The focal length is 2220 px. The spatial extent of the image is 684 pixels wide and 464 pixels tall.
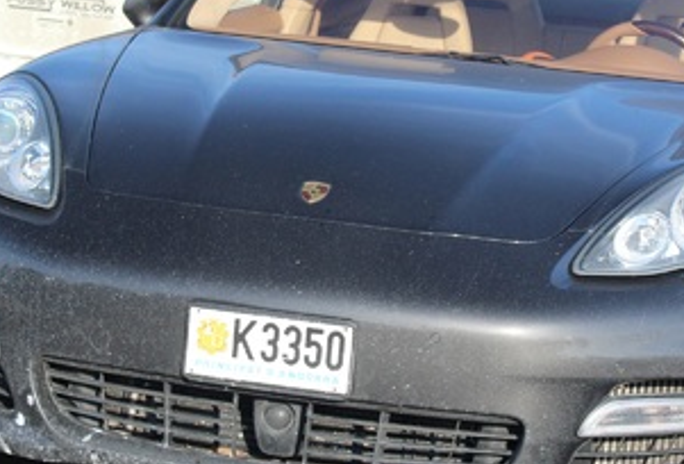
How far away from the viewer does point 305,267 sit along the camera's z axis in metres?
4.40

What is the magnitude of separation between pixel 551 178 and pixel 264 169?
603 millimetres

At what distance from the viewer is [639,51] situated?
559 cm

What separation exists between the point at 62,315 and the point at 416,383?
2.41ft

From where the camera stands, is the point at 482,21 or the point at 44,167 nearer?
the point at 44,167

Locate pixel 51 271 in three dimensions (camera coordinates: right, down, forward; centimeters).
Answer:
(-58, 8, 449)

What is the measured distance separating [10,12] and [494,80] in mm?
4904

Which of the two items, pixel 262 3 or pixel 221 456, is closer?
pixel 221 456

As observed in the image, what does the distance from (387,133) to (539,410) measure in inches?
30.8

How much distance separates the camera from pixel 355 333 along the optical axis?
4.32m

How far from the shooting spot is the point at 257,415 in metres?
4.42

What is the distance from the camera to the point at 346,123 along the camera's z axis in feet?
15.9

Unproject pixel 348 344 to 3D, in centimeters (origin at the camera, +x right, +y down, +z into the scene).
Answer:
(1, 22, 432)

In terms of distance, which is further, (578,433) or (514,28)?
(514,28)

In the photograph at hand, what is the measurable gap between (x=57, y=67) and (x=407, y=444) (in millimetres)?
1370

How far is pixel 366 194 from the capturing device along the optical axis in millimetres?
4586

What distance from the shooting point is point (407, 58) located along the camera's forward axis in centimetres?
550

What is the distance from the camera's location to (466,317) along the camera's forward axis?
170 inches

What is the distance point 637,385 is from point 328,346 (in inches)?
24.2

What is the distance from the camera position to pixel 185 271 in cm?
442

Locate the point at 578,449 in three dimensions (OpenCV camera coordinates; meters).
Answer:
(0.47, 0.43, 4.38)
